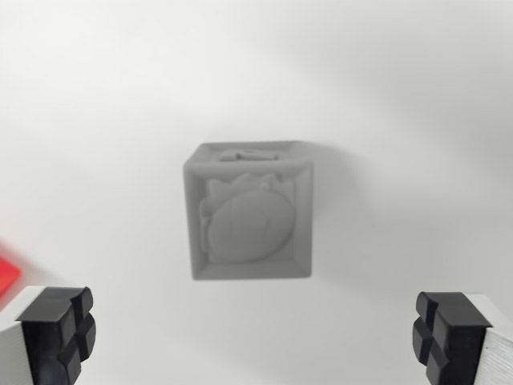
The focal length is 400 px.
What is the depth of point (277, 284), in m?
0.242
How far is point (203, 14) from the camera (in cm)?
19.9
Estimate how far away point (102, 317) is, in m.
0.248
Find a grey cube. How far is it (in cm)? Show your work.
Location: (250, 190)
Edge pixels: (187, 211), (312, 209)
Apparent span = √((312 - 187)² + (211 - 209)²) = 125 px
True span ≈ 5.3 cm
Depth = focal length × true span / apparent span = 400 × 5.3 / 125 = 17.0 cm
